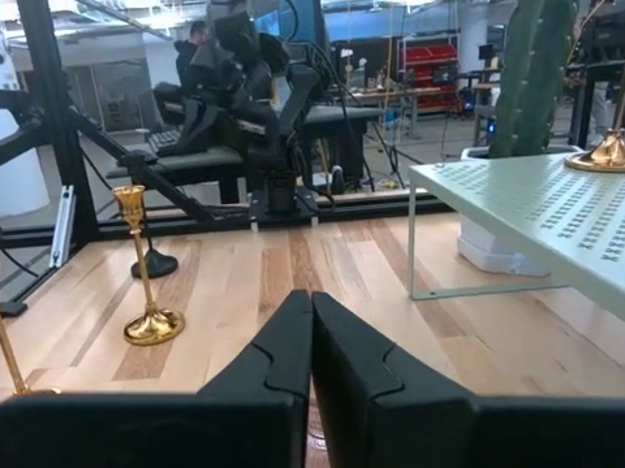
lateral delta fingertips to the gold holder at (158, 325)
left by 13.2 cm
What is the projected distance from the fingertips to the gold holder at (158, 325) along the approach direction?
29.9 cm
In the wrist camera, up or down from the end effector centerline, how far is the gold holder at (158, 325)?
down by 19.3 cm
